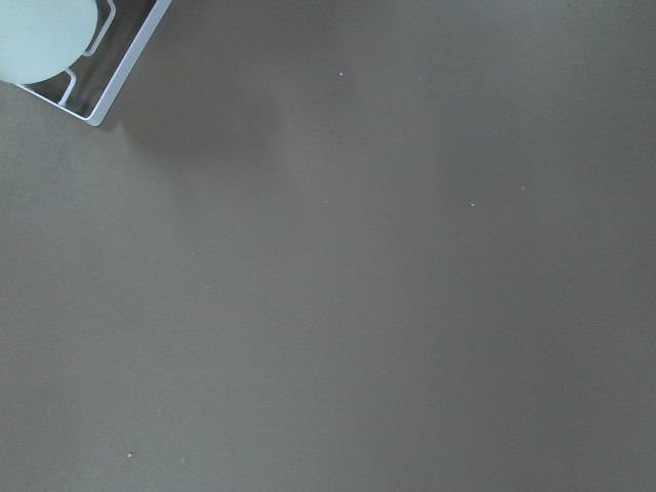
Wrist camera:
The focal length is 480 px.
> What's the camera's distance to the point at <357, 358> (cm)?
Somewhere near 34.4 centimeters.
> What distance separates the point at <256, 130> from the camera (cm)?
About 35.7 centimeters.
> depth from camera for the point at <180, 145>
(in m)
Roughly 0.357 meters.
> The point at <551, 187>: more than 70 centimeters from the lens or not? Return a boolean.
false
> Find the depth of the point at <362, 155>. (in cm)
Roughly 35.5 centimeters.
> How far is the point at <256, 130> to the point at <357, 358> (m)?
It comes to 0.184 meters.
